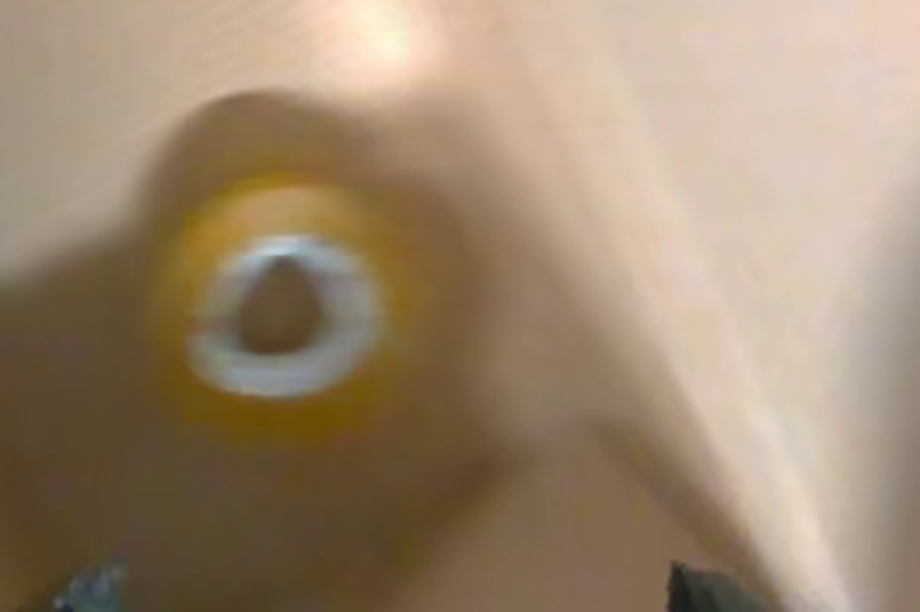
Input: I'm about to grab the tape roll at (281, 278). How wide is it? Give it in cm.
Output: Just about 5.5 cm.
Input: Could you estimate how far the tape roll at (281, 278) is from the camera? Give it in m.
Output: Approximately 0.254 m.
